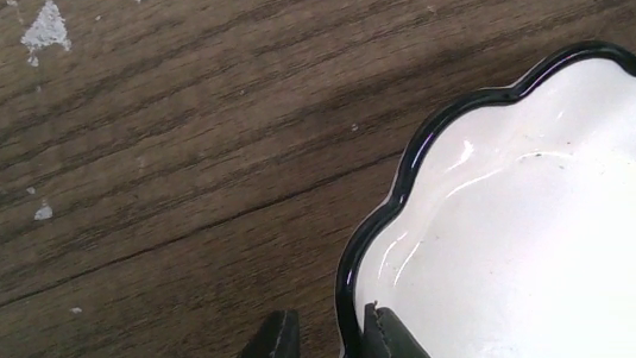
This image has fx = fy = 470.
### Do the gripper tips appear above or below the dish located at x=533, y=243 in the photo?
below

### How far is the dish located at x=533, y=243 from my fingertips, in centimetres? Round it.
around 7 centimetres

